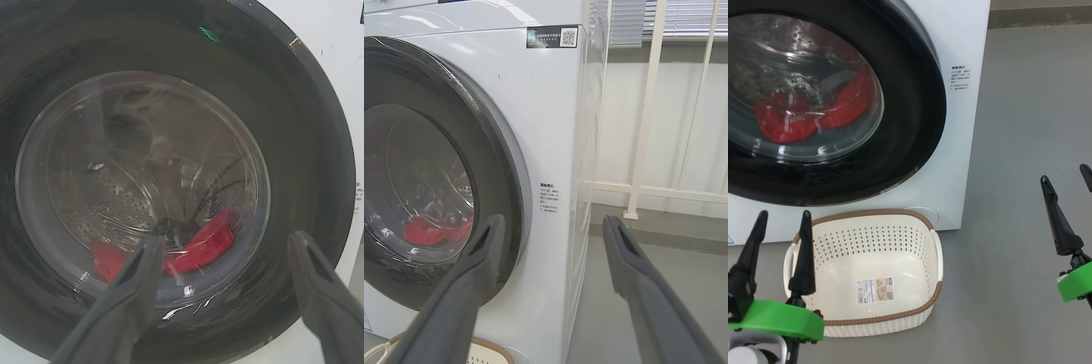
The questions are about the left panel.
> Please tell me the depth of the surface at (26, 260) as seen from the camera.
Its depth is about 39.2 centimetres.
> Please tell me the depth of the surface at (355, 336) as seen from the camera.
Its depth is about 6.1 centimetres.
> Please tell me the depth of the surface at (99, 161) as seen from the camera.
Its depth is about 42.0 centimetres.
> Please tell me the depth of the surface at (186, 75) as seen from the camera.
Its depth is about 31.6 centimetres.
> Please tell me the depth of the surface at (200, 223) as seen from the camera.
Its depth is about 45.6 centimetres.
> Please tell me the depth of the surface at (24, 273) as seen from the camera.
Its depth is about 38.8 centimetres.
